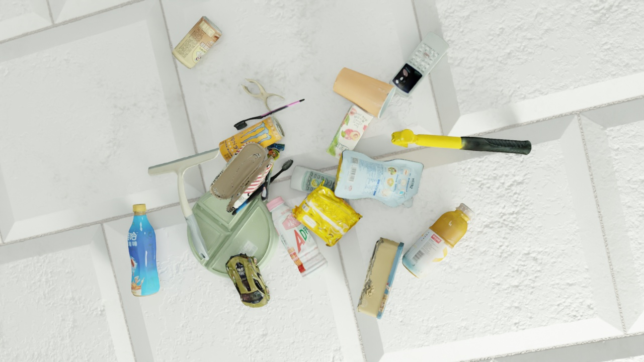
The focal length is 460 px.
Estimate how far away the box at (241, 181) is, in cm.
103.4
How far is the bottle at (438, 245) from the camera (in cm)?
101.5
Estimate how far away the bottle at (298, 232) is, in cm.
106.2
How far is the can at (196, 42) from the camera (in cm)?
106.8
